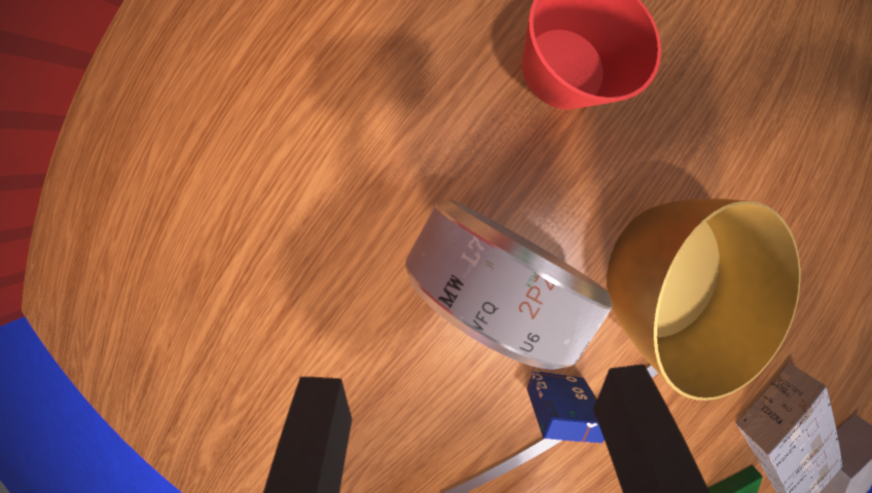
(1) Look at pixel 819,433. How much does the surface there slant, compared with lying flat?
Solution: 0°
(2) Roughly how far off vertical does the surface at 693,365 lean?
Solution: 4°
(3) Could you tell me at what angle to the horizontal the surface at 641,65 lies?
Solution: 84°
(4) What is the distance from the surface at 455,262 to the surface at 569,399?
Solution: 11.3 cm
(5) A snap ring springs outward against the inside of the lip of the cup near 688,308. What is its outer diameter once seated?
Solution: 9.1 cm
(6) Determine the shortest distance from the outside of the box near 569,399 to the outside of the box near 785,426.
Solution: 15.7 cm
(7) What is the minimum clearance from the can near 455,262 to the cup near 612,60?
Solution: 6.2 cm
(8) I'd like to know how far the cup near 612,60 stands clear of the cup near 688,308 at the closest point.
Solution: 5.5 cm
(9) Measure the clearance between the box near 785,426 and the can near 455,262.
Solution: 19.9 cm
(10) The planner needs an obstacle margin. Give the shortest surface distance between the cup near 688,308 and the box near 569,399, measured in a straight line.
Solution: 3.4 cm
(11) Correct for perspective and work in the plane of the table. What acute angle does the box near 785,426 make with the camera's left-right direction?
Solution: 45°
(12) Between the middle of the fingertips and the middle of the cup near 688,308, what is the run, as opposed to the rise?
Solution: 12.1 cm
